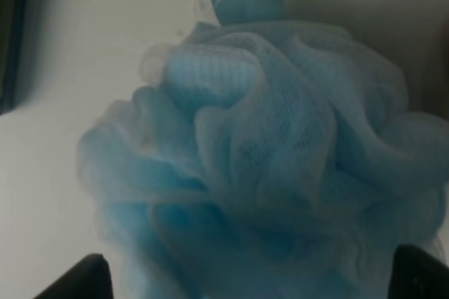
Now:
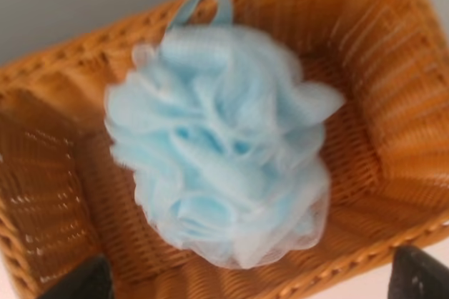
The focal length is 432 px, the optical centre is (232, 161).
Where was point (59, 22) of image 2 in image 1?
out of view
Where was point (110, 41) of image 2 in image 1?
out of view
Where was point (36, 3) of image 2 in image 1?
out of view
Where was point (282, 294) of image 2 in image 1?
out of view
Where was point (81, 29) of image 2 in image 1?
out of view
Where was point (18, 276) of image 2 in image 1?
out of view
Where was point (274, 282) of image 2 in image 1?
out of view
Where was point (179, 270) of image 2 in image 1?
out of view
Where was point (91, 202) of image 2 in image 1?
out of view
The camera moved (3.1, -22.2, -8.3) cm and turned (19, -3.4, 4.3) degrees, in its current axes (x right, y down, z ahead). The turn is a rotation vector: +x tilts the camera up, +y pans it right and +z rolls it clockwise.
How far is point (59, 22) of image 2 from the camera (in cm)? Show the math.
Match in image 1: out of view, so can't triangulate
Depth ≈ 34.6 cm
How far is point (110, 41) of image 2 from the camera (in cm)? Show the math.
Match in image 1: out of view, so can't triangulate
Depth ≈ 24.1 cm
